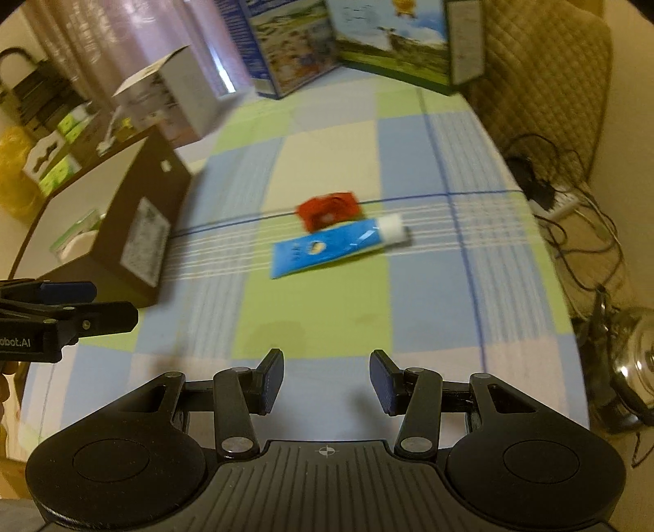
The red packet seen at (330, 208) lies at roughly 308 mm from the camera.
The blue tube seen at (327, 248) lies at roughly 295 mm from the camera.
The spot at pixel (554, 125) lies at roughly 507 mm from the camera.
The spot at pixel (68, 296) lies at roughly 188 mm from the camera.
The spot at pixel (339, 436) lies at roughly 211 mm from the camera.
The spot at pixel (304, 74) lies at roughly 503 mm from the camera.
